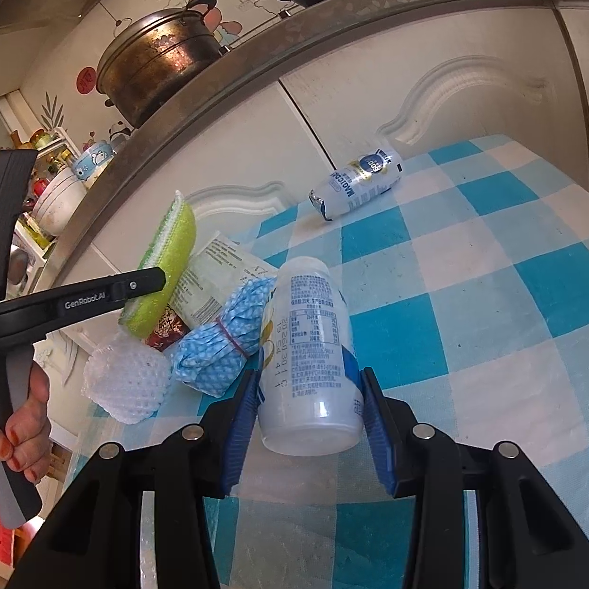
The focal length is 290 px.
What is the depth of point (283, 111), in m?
0.283
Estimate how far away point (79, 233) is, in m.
0.362
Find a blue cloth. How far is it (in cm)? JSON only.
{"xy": [206, 360], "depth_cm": 17.1}
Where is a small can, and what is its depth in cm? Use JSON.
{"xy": [367, 177], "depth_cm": 24.5}
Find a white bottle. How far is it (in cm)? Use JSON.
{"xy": [311, 399], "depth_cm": 9.2}
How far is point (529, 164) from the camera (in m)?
0.188
